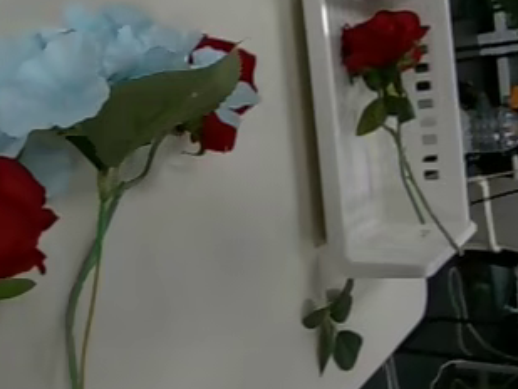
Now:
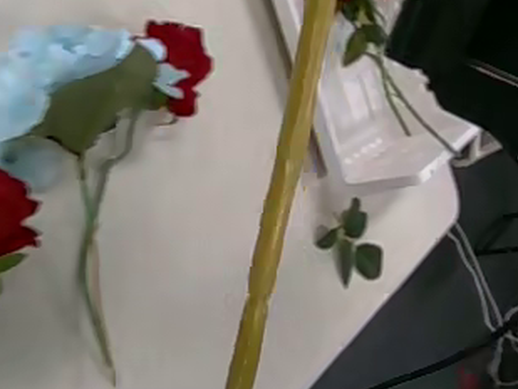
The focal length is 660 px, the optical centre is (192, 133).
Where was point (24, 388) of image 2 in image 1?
out of view
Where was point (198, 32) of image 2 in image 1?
[252, 60]
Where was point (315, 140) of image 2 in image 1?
[322, 205]
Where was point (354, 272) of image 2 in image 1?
[331, 359]
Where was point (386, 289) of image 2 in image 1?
[355, 383]
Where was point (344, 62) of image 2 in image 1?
[358, 131]
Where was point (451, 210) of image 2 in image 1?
[420, 308]
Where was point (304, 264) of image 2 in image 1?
[288, 342]
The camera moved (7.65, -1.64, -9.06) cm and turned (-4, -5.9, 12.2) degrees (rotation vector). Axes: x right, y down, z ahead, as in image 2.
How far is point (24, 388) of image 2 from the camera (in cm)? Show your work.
In image 1: out of view, so can't triangulate
Depth: about 47.5 cm
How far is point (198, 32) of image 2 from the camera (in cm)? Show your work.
In image 1: (252, 60)
Lens distortion: small
Without the rotation = (252, 60) rotated by (4, 5.9, -12.2) degrees = (300, -7)
Disparity in x = 300 - 198 = 102 px
Pixels from centre = 300 - 192 = 108 px
Depth = (focal length * move right - pixels from centre * move ahead) / disparity = (660 * 7.65 - 108 * (-9.06)) / 102 = (5049 - (-978.48)) / 102 = 6027.48 / 102 = 59.1 cm
